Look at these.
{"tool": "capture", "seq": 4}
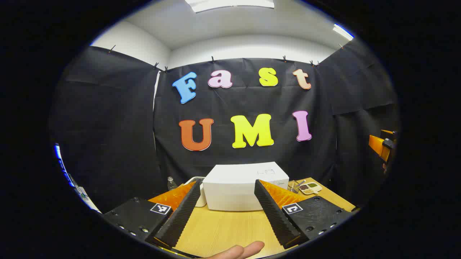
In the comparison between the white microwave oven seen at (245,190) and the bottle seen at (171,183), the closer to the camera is the white microwave oven.
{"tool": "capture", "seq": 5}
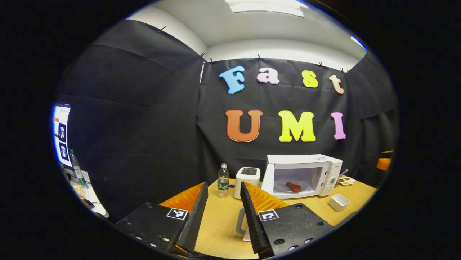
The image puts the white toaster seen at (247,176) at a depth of 0.481 m.
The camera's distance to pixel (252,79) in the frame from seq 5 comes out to 0.965 m.
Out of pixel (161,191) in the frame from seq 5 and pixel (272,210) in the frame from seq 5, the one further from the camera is pixel (161,191) in the frame from seq 5.
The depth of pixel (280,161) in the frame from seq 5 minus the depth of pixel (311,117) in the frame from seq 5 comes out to -0.309 m.
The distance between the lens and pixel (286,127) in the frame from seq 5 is 0.848 m.
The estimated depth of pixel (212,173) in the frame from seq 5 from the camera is 0.916 m.
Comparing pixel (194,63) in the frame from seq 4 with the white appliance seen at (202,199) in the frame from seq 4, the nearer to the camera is the white appliance seen at (202,199) in the frame from seq 4.
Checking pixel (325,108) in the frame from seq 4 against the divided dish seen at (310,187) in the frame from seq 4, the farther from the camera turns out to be pixel (325,108) in the frame from seq 4.
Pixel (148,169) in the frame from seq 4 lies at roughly 0.753 m from the camera.
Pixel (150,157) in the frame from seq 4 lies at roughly 0.793 m from the camera.
